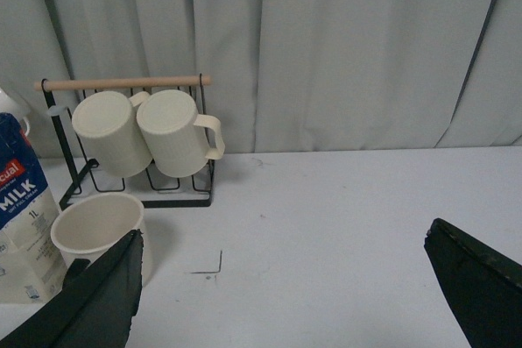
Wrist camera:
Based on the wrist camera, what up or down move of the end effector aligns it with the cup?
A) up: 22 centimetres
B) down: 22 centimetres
B)

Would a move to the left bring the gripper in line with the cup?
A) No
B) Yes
B)

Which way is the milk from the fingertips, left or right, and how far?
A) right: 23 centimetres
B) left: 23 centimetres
B)

